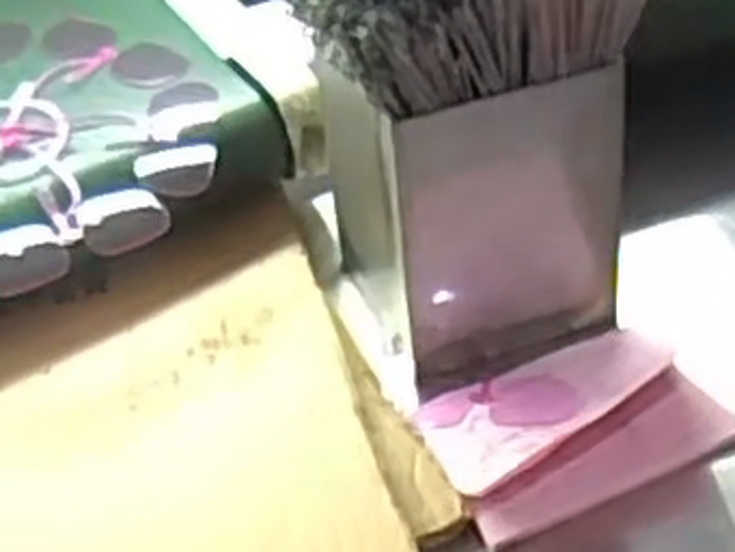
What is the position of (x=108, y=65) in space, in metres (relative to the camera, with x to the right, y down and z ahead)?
(-0.190, -0.154, 1.008)

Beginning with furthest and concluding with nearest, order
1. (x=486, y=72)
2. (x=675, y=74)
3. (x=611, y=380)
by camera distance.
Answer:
1. (x=675, y=74)
2. (x=611, y=380)
3. (x=486, y=72)

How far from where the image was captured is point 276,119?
39.57 inches

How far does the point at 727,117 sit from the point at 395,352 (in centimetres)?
41.3

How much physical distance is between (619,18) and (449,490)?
289 millimetres

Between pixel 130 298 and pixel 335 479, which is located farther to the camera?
pixel 130 298

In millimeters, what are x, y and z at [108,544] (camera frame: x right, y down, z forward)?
(-145, 150, 791)

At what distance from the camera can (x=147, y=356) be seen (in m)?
0.90

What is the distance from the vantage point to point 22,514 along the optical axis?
81.3 centimetres

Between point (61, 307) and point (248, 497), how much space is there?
22.1 centimetres

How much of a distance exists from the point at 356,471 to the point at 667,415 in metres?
0.19

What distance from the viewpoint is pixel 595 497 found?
0.80 metres

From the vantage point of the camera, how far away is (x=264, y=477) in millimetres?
814

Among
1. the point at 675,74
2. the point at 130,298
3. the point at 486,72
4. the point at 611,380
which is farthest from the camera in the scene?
the point at 675,74

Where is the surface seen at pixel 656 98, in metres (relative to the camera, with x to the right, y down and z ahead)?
(0.235, -0.144, 1.106)

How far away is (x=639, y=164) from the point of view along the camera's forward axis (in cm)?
114.9

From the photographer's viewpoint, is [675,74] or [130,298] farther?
[675,74]

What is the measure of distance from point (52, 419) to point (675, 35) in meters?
0.55

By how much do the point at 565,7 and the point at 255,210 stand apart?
339 mm

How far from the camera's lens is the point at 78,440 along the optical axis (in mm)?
853

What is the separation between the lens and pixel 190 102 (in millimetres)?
1005

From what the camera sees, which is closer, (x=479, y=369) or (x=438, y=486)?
(x=438, y=486)

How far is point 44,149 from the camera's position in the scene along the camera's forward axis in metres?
0.94
